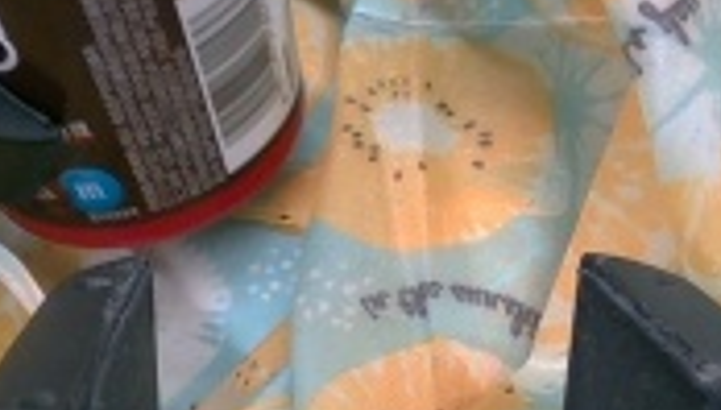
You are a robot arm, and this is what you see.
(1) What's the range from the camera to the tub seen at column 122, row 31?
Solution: Maybe 13.0 centimetres.
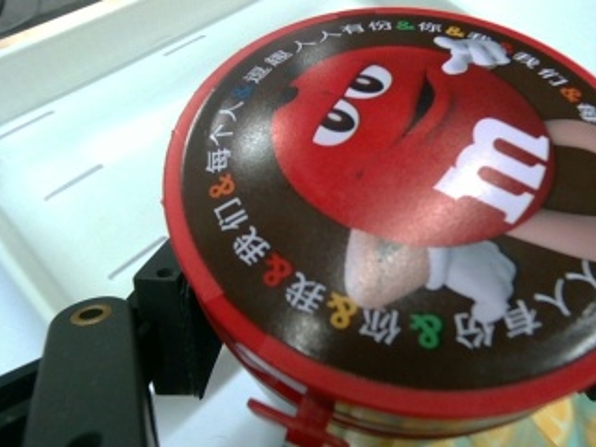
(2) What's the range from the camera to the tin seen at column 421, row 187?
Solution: Maybe 7.0 centimetres.
